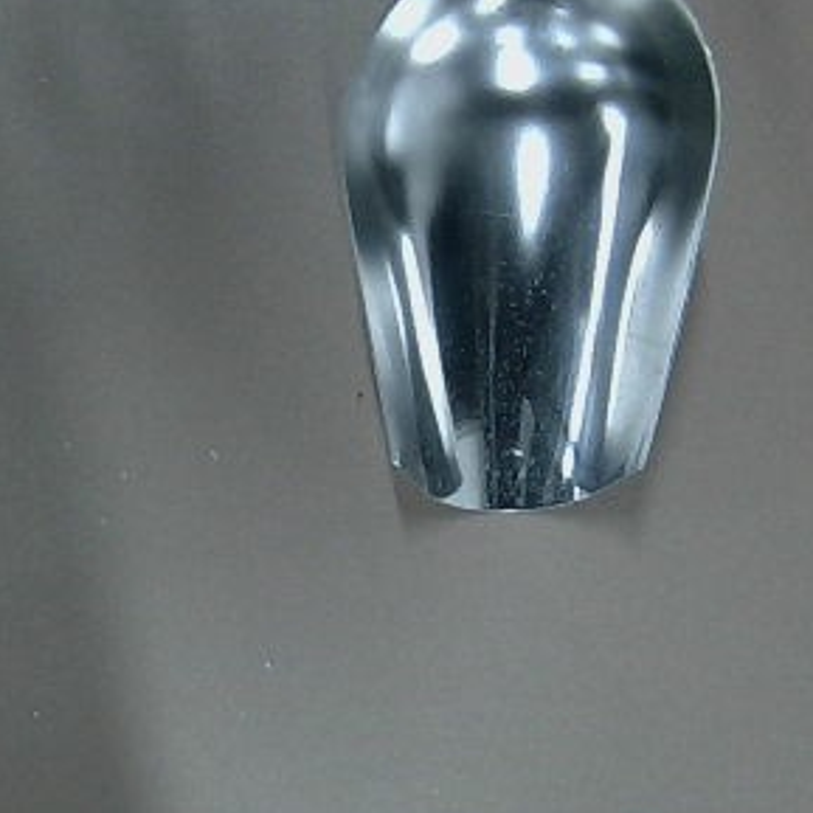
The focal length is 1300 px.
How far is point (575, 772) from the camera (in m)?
0.376
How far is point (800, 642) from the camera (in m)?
0.372
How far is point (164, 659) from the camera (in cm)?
38.1
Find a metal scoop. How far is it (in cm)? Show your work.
Pixel: (530, 105)
Endpoints: (350, 205), (704, 205)
Size in pixels = 704 - 350 = 354 px
Actual size ≈ 9.2 cm
Depth = focal length · actual size / size in pixels = 1300 · 9.2 / 354 = 33.8 cm
